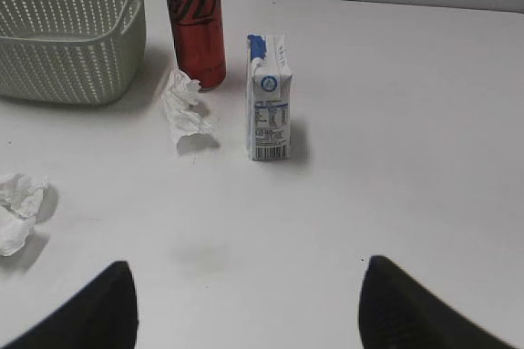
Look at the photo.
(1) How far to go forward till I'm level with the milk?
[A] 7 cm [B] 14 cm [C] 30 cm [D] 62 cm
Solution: C
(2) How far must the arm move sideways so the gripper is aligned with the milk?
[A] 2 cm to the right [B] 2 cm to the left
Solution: A
